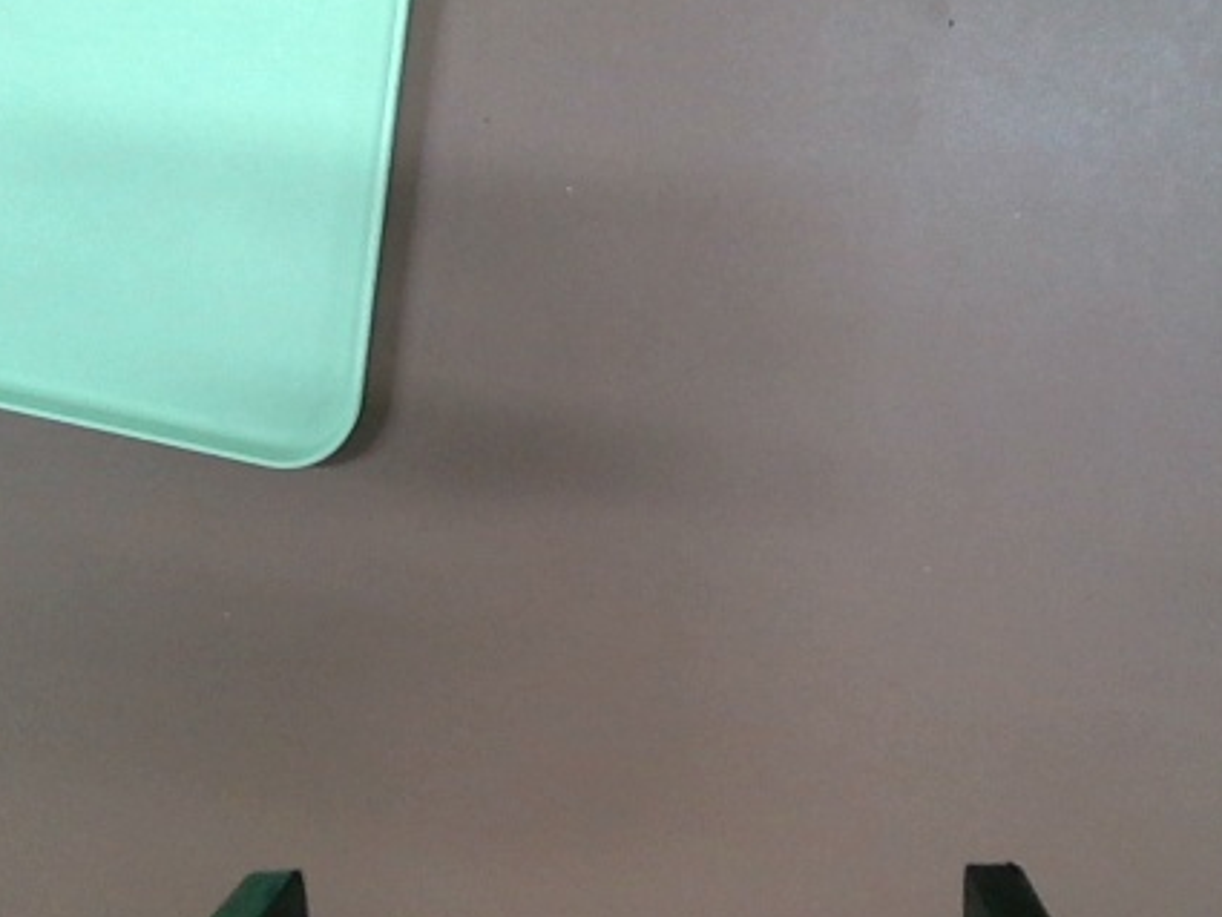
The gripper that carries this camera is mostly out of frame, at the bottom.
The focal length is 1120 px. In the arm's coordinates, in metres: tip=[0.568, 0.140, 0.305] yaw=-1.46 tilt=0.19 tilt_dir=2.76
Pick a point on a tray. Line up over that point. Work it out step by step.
Tray: at (93, 15)
Going straight down, the gripper lands at: (743, 417)
Error right in the picture ≈ -0.251 m
Error up in the picture ≈ 0.158 m
Picture right, in the arm's axes = (cos(yaw), sin(yaw)) = (cos(-1.46), sin(-1.46)) = (0.111, -0.994)
Picture up, in the arm's axes = (-sin(yaw), cos(yaw)) = (0.994, 0.111)
Move = error right × picture right + error up × picture up = -0.251 × (0.111, -0.994) + 0.158 × (0.994, 0.111) = (0.129, 0.267) m
New position = tip + move = (0.568, 0.140) + (0.129, 0.267) = (0.697, 0.407) m
Length of the move = √(0.129² + 0.267²) = 0.297 m
Lined up before the move (within 0.02 m)? 0.297 ≥ 0.02, so no
